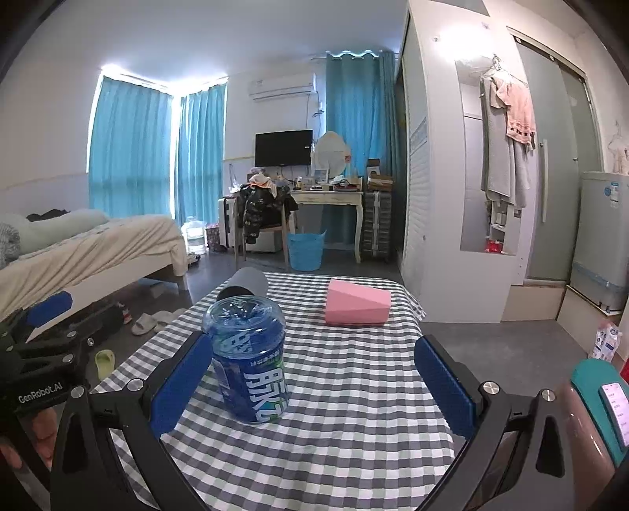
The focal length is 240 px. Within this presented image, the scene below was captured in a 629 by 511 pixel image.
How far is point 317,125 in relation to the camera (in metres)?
2.55

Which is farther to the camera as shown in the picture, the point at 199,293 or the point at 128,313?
the point at 199,293

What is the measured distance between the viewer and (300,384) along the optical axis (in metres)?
0.25

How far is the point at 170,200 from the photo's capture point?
3234mm

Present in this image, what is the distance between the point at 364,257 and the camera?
8.212 feet

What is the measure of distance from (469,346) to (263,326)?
1.27 metres

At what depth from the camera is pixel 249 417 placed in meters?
0.19

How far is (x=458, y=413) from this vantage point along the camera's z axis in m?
0.06

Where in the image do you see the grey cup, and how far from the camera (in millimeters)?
(248, 284), 364 millimeters

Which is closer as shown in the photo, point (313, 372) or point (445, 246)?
point (313, 372)

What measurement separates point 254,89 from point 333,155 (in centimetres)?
141.8

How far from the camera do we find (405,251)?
1967 millimetres

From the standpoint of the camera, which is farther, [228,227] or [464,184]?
[228,227]

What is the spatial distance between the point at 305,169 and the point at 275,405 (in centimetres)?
283.5

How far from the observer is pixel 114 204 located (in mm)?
2233

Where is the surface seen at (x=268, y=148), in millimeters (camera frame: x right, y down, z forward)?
(-567, -1417, 2706)

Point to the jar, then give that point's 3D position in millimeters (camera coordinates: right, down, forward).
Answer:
(250, 360), at (-48, 72, 168)

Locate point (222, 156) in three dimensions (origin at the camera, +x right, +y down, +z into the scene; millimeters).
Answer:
(-1308, -1539, 3041)

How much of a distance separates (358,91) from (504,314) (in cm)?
270.6

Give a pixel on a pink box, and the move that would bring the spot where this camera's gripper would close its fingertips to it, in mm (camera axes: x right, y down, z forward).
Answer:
[356,303], offset (61, 21, 223)
